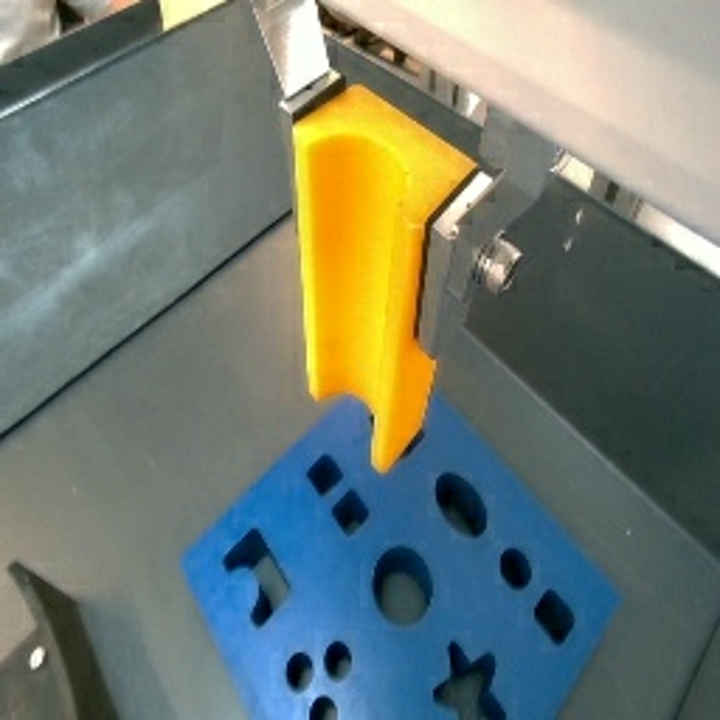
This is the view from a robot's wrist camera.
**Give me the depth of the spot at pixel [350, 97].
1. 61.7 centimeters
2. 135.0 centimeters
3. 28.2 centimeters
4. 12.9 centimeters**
4. 12.9 centimeters

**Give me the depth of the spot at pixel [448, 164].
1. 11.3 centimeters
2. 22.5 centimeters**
1. 11.3 centimeters

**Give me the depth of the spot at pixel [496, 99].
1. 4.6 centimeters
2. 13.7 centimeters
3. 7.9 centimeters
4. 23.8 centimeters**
3. 7.9 centimeters

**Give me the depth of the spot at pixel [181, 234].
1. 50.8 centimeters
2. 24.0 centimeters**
1. 50.8 centimeters

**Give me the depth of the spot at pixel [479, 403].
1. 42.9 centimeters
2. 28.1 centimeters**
1. 42.9 centimeters

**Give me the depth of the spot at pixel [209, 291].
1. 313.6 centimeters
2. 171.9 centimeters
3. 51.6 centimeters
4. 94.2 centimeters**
3. 51.6 centimeters

